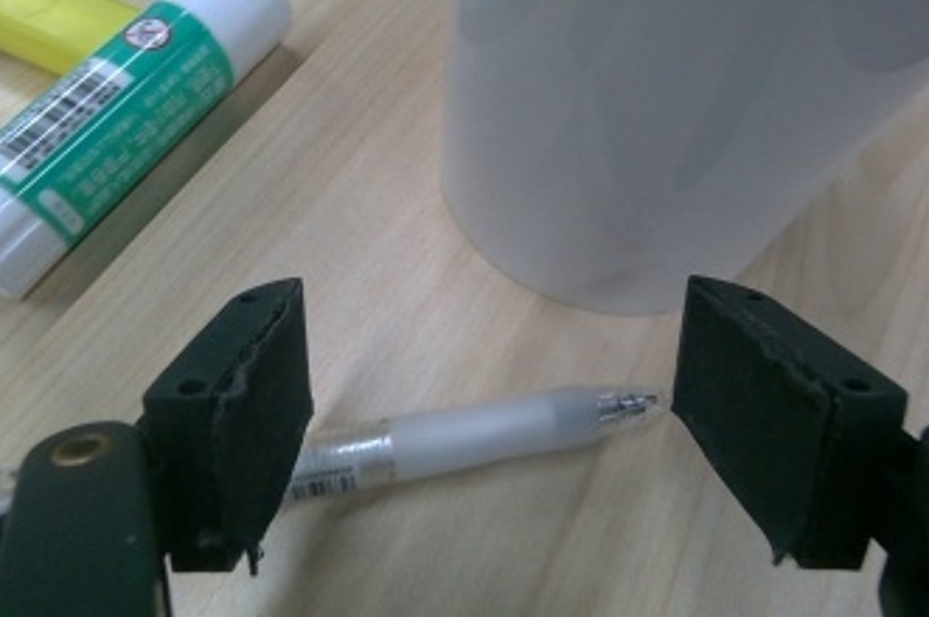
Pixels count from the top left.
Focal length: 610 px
**Can u tell how long the green label is
Roughly is fine.**
55 mm

**Can you measure the white cup at column 680, row 74 to the pen at column 411, row 447? Roughly is fine.**
76 mm

